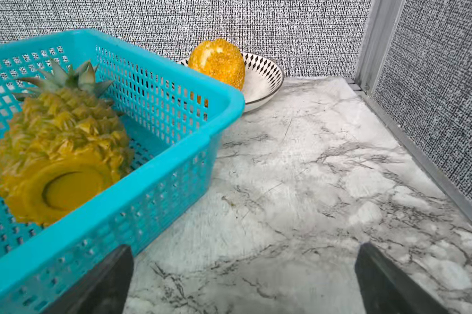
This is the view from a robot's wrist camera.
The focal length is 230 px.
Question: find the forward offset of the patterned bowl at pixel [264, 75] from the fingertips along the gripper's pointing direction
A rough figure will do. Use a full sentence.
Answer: The remaining forward travel before the fingers are even with the patterned bowl at pixel [264, 75] is 36 cm.

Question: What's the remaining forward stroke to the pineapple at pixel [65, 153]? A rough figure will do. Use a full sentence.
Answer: The remaining forward travel before the fingers are even with the pineapple at pixel [65, 153] is 8 cm.

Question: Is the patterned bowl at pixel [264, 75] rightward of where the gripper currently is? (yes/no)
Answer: Yes.

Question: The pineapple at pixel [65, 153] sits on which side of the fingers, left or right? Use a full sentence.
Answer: The lateral correction needed for the pineapple at pixel [65, 153] is to the left.

